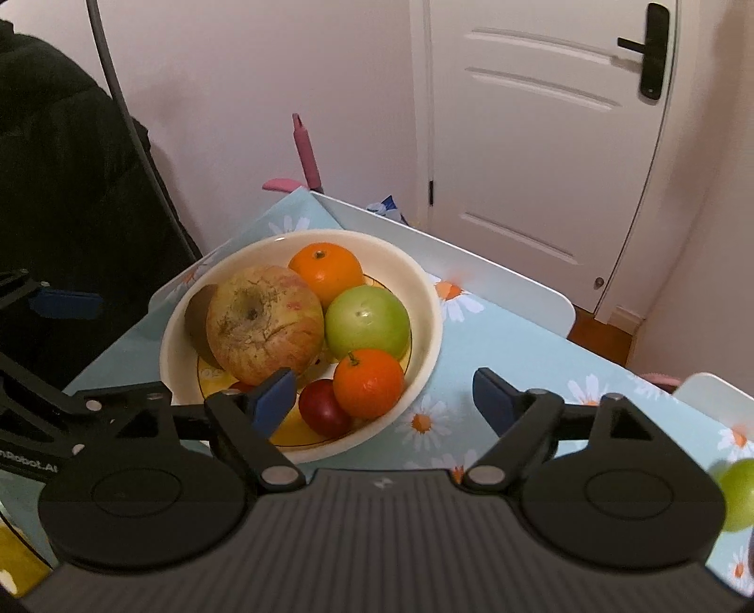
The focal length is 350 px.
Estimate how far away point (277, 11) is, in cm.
58.3
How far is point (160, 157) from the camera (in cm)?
56.7
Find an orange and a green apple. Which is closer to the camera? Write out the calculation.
Orange: pixel (367, 379), depth ≈ 17.3 cm
Green apple: pixel (365, 318), depth ≈ 19.8 cm
Depths: 17.3 < 19.8
Answer: orange
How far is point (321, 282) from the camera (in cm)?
23.9
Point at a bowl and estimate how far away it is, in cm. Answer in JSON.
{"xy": [192, 379], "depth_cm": 21.9}
